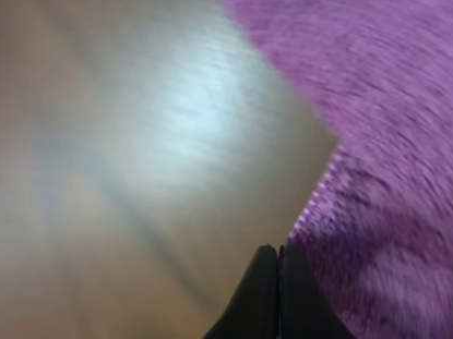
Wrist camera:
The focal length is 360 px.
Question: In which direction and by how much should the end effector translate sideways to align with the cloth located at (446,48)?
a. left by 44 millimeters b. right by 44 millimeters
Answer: b

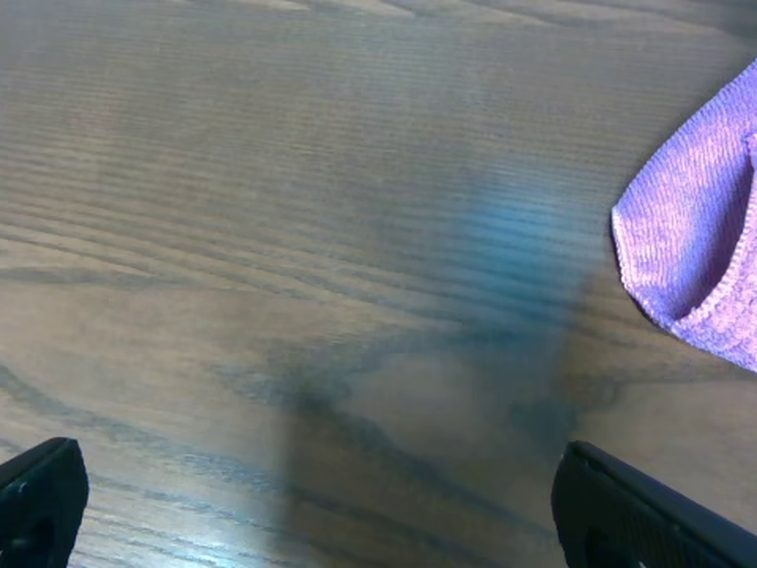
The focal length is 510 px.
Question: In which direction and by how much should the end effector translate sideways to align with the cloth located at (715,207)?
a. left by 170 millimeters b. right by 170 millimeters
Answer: b

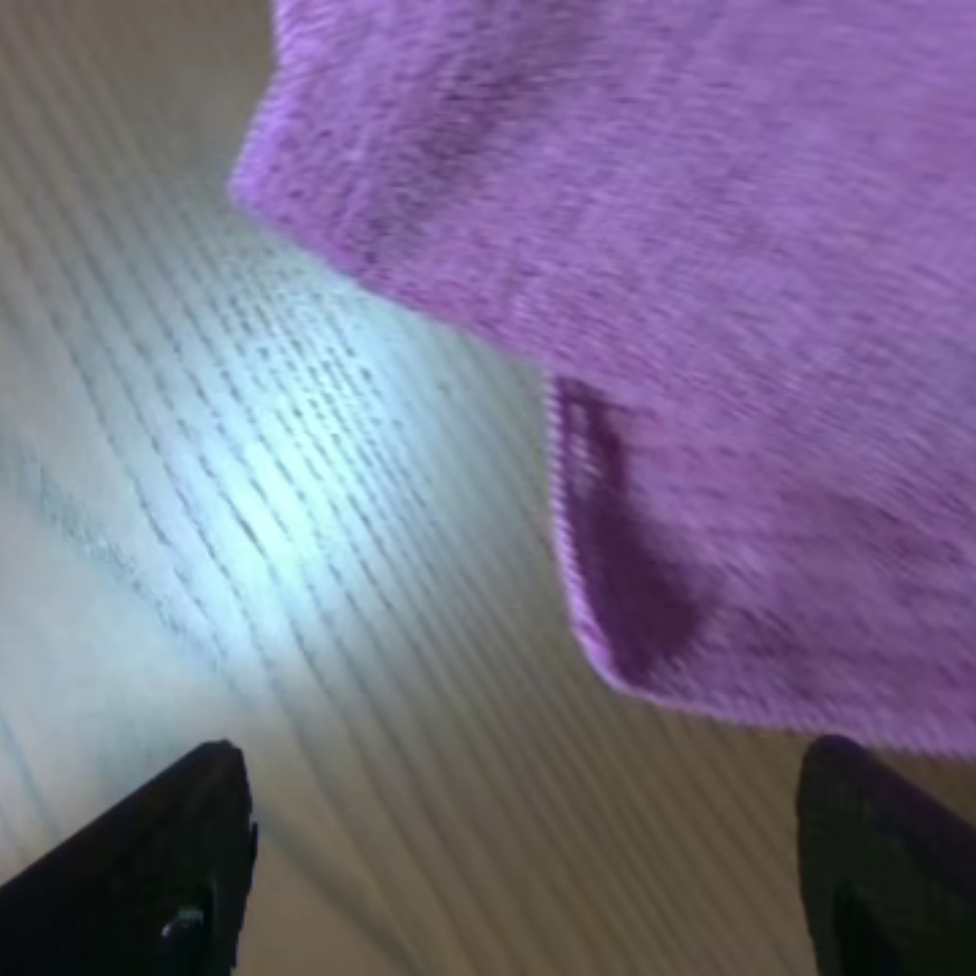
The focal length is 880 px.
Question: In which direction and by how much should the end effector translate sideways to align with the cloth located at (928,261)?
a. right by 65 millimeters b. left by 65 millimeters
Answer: a

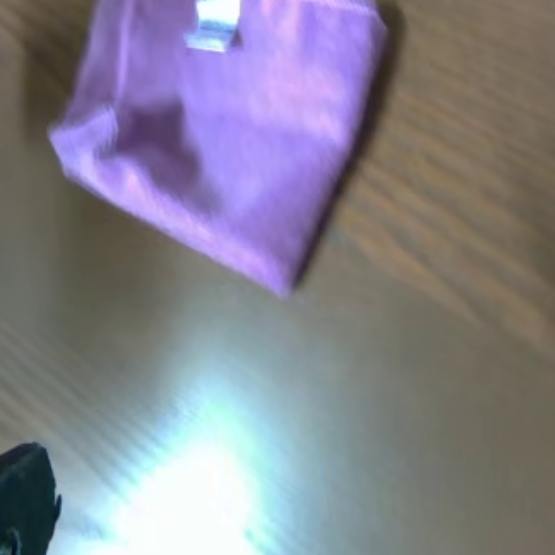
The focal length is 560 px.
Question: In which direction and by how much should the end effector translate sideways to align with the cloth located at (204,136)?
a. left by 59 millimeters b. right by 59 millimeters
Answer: a

